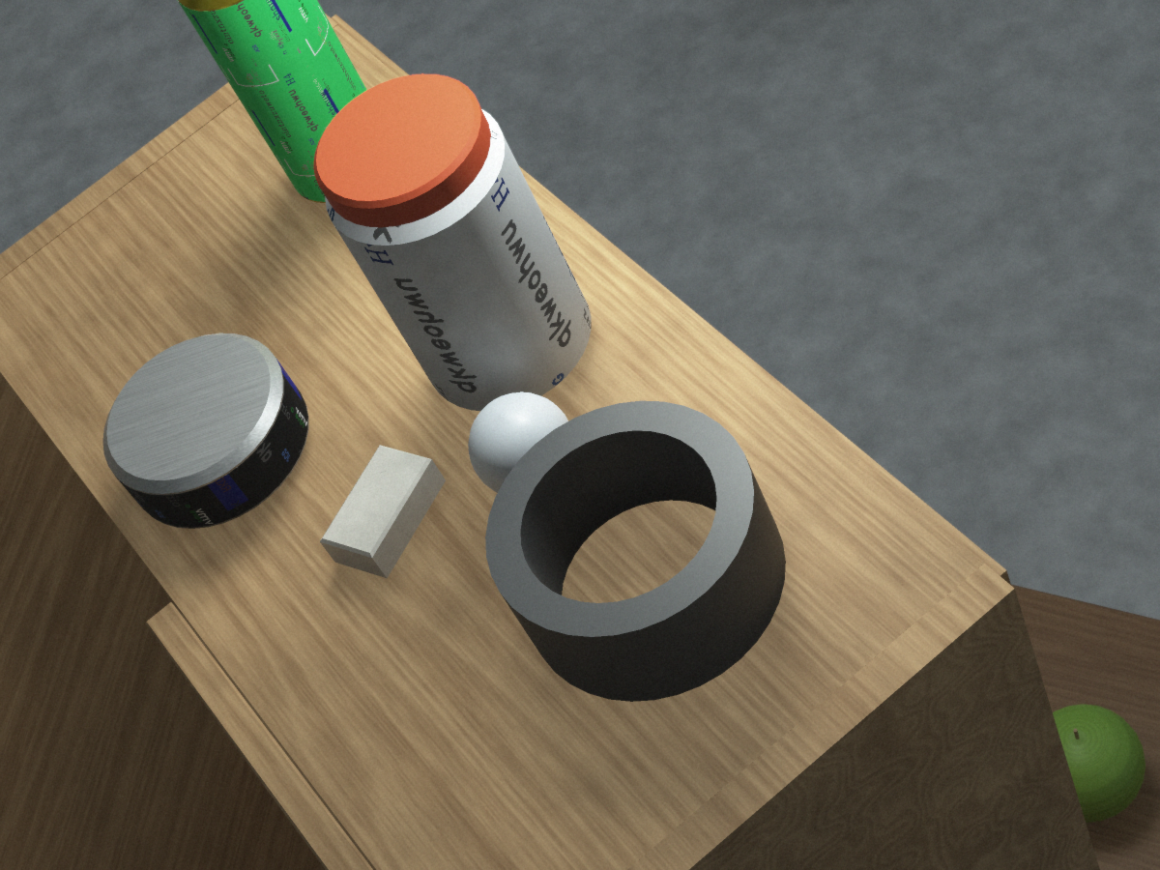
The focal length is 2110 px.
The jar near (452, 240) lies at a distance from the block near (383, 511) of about 12 cm.
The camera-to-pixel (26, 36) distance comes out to 389 cm.
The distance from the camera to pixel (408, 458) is 87 cm.
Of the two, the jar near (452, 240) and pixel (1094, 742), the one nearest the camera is the jar near (452, 240).
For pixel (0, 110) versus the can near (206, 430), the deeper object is pixel (0, 110).
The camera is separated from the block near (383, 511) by 86 cm.
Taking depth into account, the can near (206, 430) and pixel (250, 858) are 49 cm apart.
